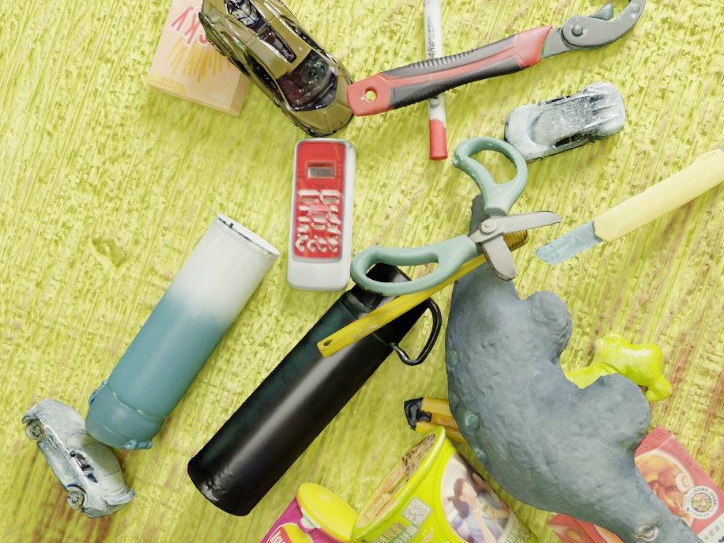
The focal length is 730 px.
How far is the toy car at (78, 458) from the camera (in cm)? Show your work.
Opposite edges: (43, 399), (112, 514)
Actual size across the view ~ 11.9 cm
Apparent size = sqrt((112 - 43)**2 + (514 - 399)**2) = 134 px
Distance from the camera = focal length * actual size / apparent size = 730 * 11.9 / 134 = 64.8 cm
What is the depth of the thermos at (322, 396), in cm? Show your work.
Opposite edges: (219, 509), (430, 299)
Actual size across the view ~ 25.0 cm
Apparent size = sqrt((430 - 219)**2 + (509 - 299)**2) = 298 px
Distance from the camera = focal length * actual size / apparent size = 730 * 25.0 / 298 = 61.2 cm
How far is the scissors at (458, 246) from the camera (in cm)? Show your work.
Opposite edges: (513, 147), (375, 293)
Actual size across the view ~ 16.2 cm
Apparent size = sqrt((513 - 375)**2 + (293 - 147)**2) = 201 px
Distance from the camera = focal length * actual size / apparent size = 730 * 16.2 / 201 = 58.8 cm
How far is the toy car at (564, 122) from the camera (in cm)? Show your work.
Opposite edges: (504, 140), (623, 102)
Actual size across the view ~ 10.6 cm
Apparent size = sqrt((623 - 504)**2 + (140 - 102)**2) = 125 px
Distance from the camera = focal length * actual size / apparent size = 730 * 10.6 / 125 = 61.9 cm
